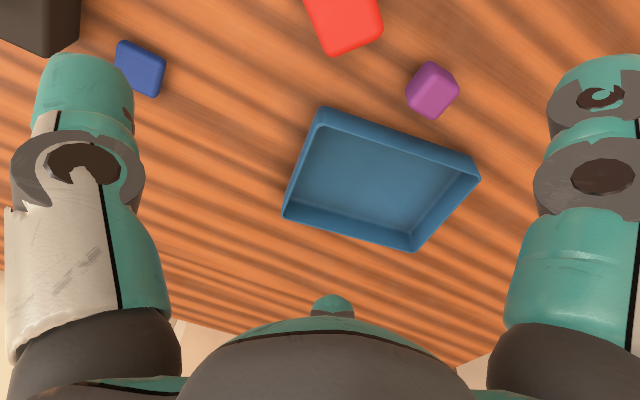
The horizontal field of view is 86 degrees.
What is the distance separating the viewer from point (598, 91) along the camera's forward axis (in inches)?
3.16

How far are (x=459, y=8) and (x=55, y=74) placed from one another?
362mm

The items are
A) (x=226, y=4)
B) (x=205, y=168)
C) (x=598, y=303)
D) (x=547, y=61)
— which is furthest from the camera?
(x=205, y=168)

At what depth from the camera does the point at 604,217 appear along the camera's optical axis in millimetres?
60

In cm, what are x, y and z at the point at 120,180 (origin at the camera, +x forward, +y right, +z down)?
(7.2, -4.2, -0.4)

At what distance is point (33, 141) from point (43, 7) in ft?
1.107

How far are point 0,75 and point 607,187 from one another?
0.576 m

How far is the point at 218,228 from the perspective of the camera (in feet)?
1.923

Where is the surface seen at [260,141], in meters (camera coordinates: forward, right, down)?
(0.460, -0.079, -0.078)

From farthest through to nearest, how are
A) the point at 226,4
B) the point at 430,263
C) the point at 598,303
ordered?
1. the point at 430,263
2. the point at 226,4
3. the point at 598,303

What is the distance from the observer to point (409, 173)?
0.480 meters

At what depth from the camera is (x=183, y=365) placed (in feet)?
4.500

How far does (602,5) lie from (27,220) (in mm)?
464

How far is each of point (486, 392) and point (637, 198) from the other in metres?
0.043

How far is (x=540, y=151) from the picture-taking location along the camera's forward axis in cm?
45.0

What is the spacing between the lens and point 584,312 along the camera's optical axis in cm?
5.3

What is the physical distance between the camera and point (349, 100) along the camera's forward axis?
413mm

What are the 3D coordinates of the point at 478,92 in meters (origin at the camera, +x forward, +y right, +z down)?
(0.398, 0.183, -0.124)

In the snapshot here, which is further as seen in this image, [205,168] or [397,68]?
[205,168]

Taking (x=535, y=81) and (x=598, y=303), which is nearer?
(x=598, y=303)

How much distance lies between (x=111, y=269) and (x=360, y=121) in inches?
15.03

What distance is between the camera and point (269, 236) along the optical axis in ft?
1.949

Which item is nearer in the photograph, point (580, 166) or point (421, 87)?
point (580, 166)
